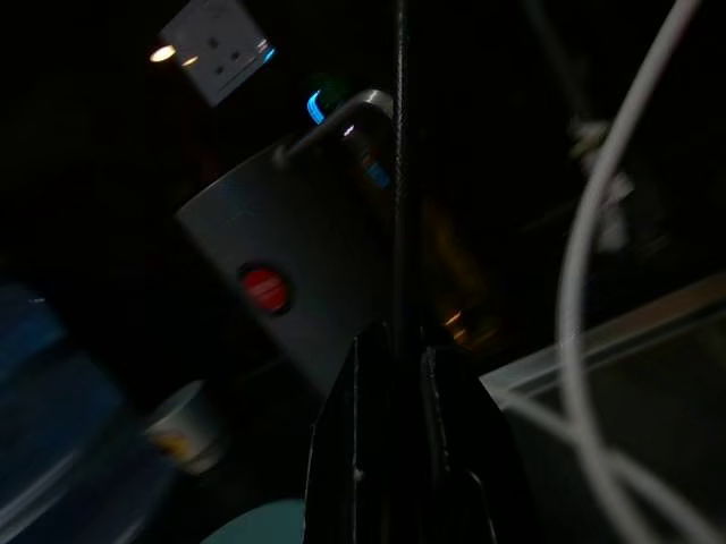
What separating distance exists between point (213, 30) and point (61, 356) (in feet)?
1.252

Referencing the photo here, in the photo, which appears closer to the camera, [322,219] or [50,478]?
[322,219]

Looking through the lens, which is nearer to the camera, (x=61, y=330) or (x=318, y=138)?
(x=318, y=138)

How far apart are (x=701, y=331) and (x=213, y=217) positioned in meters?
0.361

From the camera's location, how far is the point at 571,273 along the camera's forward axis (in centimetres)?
25.0

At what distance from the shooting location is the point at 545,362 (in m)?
0.373

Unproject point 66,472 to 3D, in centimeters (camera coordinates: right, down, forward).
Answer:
(-28.7, 20.4, 44.3)

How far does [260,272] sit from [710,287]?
1.079 ft

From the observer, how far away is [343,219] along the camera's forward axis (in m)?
0.341

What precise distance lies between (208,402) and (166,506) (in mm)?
114

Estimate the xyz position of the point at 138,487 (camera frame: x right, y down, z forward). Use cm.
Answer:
(-23.9, 24.3, 49.0)

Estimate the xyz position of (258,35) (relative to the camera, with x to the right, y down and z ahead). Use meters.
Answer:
(-0.094, -0.206, 0.415)

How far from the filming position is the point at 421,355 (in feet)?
0.280

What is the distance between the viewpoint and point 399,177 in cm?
10.1

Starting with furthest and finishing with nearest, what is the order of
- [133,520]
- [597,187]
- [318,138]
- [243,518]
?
[133,520], [243,518], [318,138], [597,187]

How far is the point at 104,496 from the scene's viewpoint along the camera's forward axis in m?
0.459

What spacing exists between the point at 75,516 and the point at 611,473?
1.538ft

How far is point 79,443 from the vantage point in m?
0.465

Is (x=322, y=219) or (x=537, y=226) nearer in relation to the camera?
(x=322, y=219)

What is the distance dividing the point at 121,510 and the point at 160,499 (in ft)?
0.138

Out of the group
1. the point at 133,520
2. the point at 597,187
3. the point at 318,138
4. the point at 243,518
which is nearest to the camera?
the point at 597,187

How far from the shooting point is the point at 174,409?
514 millimetres

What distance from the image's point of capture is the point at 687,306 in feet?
1.103
